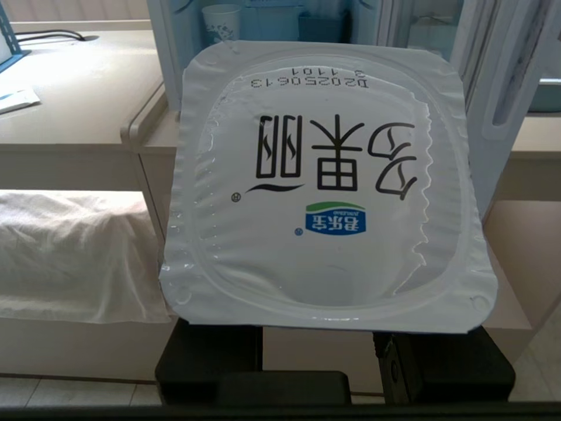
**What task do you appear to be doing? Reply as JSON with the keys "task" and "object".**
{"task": "moving a sealed container near an open fridge", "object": "container with a foil lid"}

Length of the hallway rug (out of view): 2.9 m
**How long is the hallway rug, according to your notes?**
2.9 m

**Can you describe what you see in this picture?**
A sealed container with a pale foil lid bearing upside-down Chinese text is held up close to the camera, with an open fridge, pale counters and a white cloth behind it.

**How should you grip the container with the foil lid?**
Gently by its sides, kept level.

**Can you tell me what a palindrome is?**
A palindrome is a word or phrase that reads the same forwards and backwards, such as 'level'.

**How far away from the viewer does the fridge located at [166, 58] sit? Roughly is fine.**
61cm

